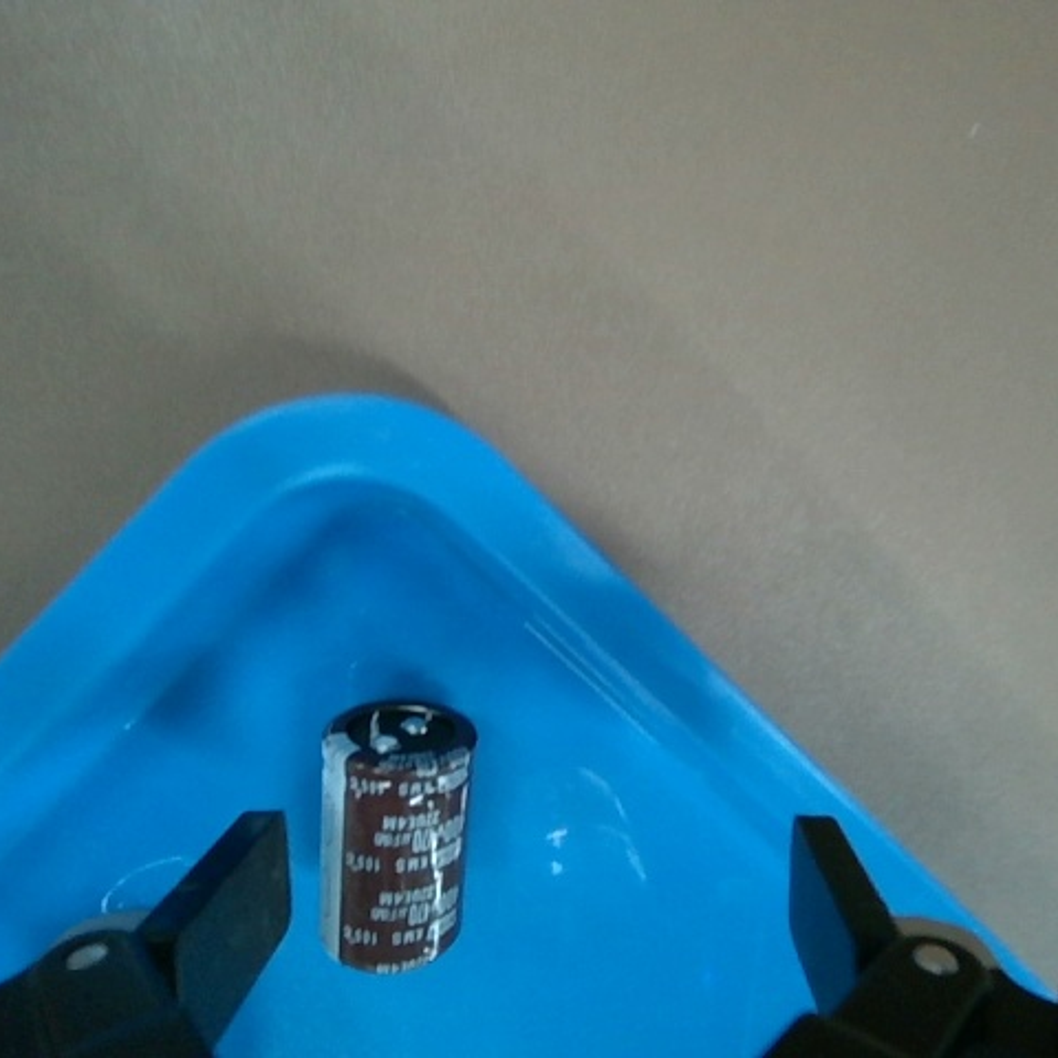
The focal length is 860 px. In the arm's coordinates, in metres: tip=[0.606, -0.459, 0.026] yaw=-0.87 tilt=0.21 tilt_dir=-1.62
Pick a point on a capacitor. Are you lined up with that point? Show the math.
Capacitor: at (397, 759)
Going straight down, the gripper lands at: (527, 782)
Error right in the image ≈ -0.025 m
Error up in the image ≈ 0.021 m
Image right, in the arm's axes = (cos(yaw), sin(yaw)) = (cos(-0.87), sin(-0.87)) = (0.645, -0.764)
Image up, in the arm's axes = (-sin(yaw), cos(yaw)) = (0.764, 0.645)
Move = error right × image right + error up × image up = -0.025 × (0.645, -0.764) + 0.021 × (0.764, 0.645) = (0.000, 0.033) m
New position = tip + move = (0.606, -0.459) + (0.000, 0.033) = (0.606, -0.426) m
Length of the move = √(0.000² + 0.033²) = 0.033 m
Lined up (within 0.02 m)? 0.033 ≥ 0.02, so no
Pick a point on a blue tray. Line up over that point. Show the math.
Blue tray: at (349, 552)
Going straight down, the gripper lands at: (527, 782)
Error right in the image ≈ -0.034 m
Error up in the image ≈ 0.056 m
Image right, in the arm's axes = (cos(yaw), sin(yaw)) = (cos(-0.87), sin(-0.87)) = (0.645, -0.764)
Image up, in the arm's axes = (-sin(yaw), cos(yaw)) = (0.764, 0.645)
Move = error right × image right + error up × image up = -0.034 × (0.645, -0.764) + 0.056 × (0.764, 0.645) = (0.021, 0.062) m
New position = tip + move = (0.606, -0.459) + (0.021, 0.062) = (0.627, -0.397) m
Length of the move = √(0.021² + 0.062²) = 0.065 m
Lined up before moving (within 0.02 m)? 0.065 ≥ 0.02, so no
